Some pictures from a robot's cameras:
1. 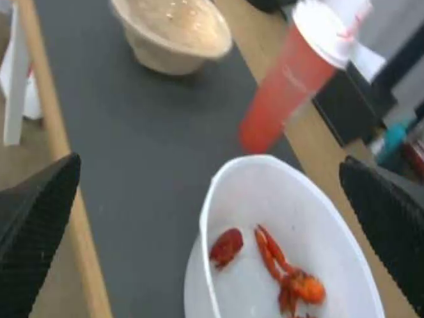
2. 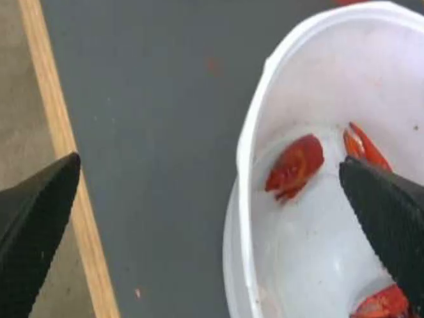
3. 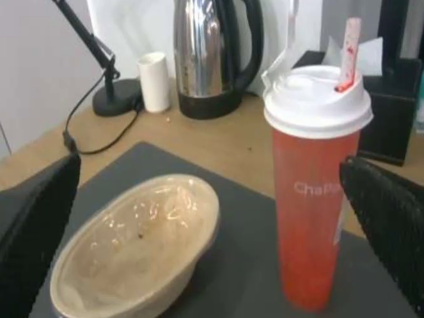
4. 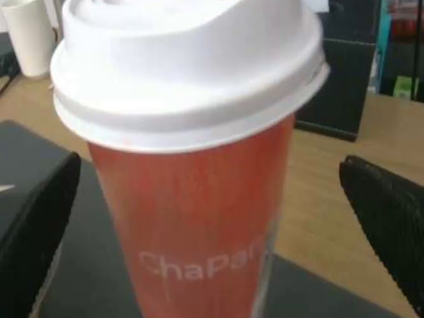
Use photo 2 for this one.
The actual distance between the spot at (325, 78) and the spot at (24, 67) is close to 1.06 metres.
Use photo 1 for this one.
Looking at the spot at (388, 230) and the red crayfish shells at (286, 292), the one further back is the red crayfish shells at (286, 292).
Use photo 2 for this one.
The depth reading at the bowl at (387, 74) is 0.25 metres.
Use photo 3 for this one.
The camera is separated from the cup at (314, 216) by 0.30 metres.
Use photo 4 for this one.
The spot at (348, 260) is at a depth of 0.27 metres.
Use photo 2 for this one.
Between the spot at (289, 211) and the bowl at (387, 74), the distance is 0.11 metres.
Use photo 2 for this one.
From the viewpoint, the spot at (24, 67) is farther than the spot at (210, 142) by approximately 0.74 metres.
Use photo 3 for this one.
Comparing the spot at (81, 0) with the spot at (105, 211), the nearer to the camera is the spot at (105, 211).
